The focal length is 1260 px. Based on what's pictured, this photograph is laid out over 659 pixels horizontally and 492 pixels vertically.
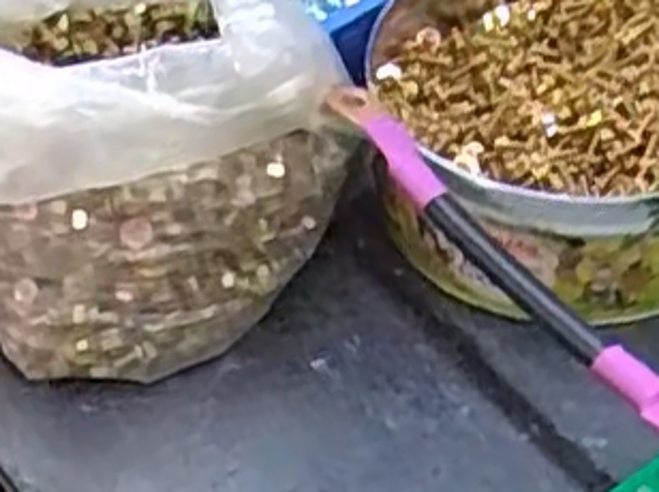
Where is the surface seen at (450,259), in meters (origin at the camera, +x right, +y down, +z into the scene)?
(0.043, 0.005, 0.447)

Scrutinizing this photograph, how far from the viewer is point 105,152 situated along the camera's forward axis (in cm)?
40.4

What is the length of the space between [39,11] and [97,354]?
0.437 feet

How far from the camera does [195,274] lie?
1.418 ft

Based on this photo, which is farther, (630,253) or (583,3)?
(583,3)

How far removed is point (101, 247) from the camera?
1.371 ft

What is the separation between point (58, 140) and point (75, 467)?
0.360ft

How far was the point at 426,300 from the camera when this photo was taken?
1.500 ft

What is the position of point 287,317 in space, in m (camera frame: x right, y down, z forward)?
(-0.015, 0.026, 0.461)

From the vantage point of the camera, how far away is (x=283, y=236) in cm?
44.1

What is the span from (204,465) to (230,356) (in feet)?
0.154

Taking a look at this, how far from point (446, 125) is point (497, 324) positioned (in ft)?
0.239

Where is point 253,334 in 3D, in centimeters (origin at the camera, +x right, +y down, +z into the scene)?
(-2.7, 3.2, 45.6)

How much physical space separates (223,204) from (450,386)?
3.87 inches

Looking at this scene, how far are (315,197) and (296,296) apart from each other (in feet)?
0.143

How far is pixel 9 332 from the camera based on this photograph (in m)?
0.442

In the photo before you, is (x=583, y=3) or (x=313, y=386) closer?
(x=313, y=386)

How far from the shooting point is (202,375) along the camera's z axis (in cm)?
44.7

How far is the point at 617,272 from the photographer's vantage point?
42.0cm

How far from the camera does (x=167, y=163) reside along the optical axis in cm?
40.8

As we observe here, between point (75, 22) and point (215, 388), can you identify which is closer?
point (215, 388)
